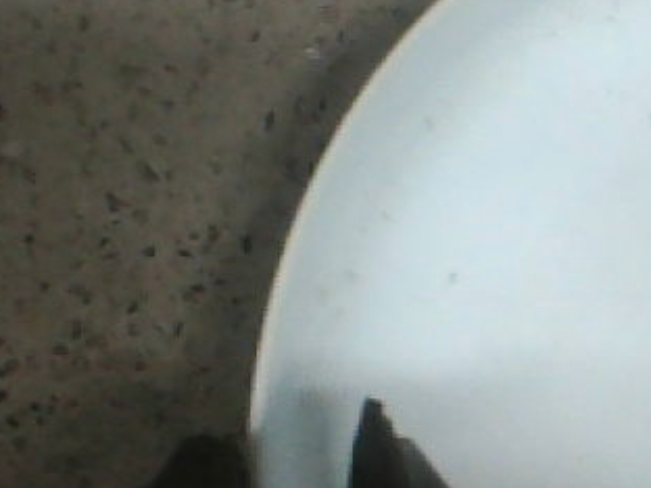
Depth of the point at 195,332 from the viewer? In cm, please. -> 14.4 centimetres
Report the point-to-point distance between the point at 391,184 and the point at 253,322. In cm, please. -> 2.9 centimetres
Find the real distance, not the image one, between the point at 387,232 and the point at 612,61. In cm, please. -> 4.8 centimetres
What is the true 3D distance from the point at 117,201 to the point at 51,182? In cm, please. -> 1.0 centimetres
For this image, determine the depth of the point at 51,182. In cm, please. -> 14.4 centimetres
the camera and the point at 612,61 more than 32 centimetres apart? Answer yes or no. -> No
What's the depth to the point at 117,201? In cm, please. -> 14.6 centimetres
